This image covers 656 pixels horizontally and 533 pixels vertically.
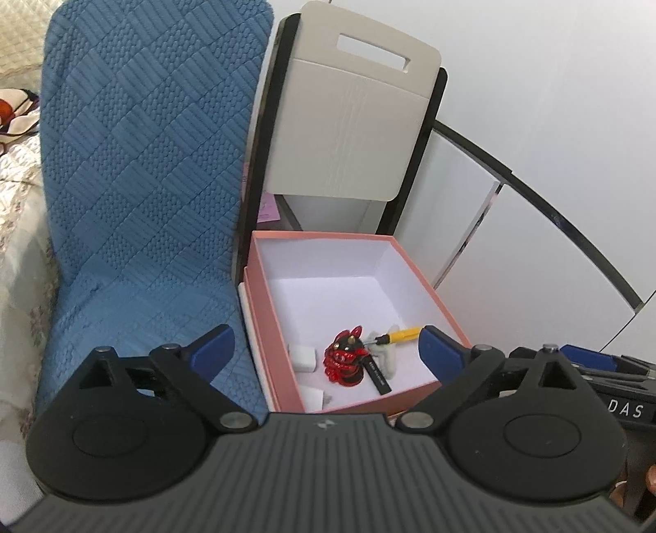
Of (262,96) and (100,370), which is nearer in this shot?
(100,370)

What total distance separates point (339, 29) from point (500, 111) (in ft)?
1.196

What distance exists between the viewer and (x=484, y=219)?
0.583 metres

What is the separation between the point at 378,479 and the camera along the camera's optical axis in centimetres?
4.4

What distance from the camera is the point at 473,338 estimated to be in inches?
24.53

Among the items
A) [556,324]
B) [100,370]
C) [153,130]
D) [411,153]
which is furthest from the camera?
[411,153]

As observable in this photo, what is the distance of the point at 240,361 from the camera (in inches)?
18.96

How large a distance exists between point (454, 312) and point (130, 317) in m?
0.681

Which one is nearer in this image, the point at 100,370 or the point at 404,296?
the point at 100,370

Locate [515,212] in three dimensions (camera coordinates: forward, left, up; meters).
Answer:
(0.520, -0.370, 0.091)

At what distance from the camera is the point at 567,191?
1.381ft

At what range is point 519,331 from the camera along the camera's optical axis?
524mm

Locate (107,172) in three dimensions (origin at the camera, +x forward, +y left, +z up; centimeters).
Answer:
(39.6, 35.8, 14.0)

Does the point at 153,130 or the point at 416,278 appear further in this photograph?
the point at 416,278

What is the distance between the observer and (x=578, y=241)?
41.1cm

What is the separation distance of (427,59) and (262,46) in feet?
1.047

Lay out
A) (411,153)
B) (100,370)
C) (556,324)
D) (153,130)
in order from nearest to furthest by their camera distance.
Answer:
(100,370) < (153,130) < (556,324) < (411,153)

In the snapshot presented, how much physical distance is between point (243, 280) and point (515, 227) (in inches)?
22.31

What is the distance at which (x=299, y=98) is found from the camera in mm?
461

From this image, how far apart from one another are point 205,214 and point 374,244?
1.205ft

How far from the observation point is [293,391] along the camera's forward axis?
362 millimetres

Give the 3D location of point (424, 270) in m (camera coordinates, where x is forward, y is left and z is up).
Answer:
(0.736, -0.242, -0.029)

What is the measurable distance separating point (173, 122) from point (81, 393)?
1.494 ft
